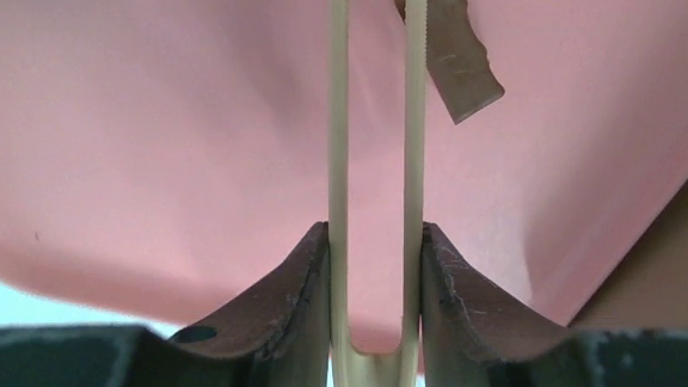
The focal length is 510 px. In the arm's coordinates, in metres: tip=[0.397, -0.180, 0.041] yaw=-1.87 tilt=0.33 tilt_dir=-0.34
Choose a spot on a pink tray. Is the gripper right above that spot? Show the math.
Pink tray: pixel (121, 80)
Going straight down, the gripper lands at: (376, 183)
Offset right in the picture ~ -0.074 m
Offset up in the picture ~ 0.038 m
Picture right, in the arm's axes = (cos(yaw), sin(yaw)) = (cos(-1.87), sin(-1.87)) = (-0.295, -0.956)
Picture up, in the arm's axes = (-sin(yaw), cos(yaw)) = (0.956, -0.295)
Move = offset right * picture right + offset up * picture up = -0.074 * (-0.295, -0.956) + 0.038 * (0.956, -0.295) = (0.058, 0.060) m
Target = tip + move = (0.397, -0.180) + (0.058, 0.060) = (0.455, -0.120) m
Distance to move = sqrt(0.058**2 + 0.060**2) = 0.083 m
Lined up (within 0.02 m)? 0.083 >= 0.02, so no
